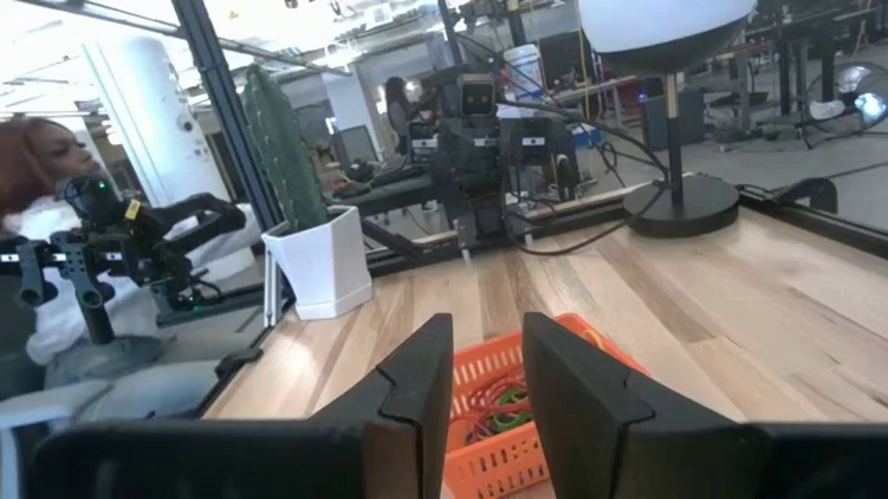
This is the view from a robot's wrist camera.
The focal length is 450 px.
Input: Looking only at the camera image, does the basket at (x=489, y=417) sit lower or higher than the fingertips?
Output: lower
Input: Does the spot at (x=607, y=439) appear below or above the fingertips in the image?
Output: below
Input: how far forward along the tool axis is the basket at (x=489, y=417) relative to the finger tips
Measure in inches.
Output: 7.7 inches
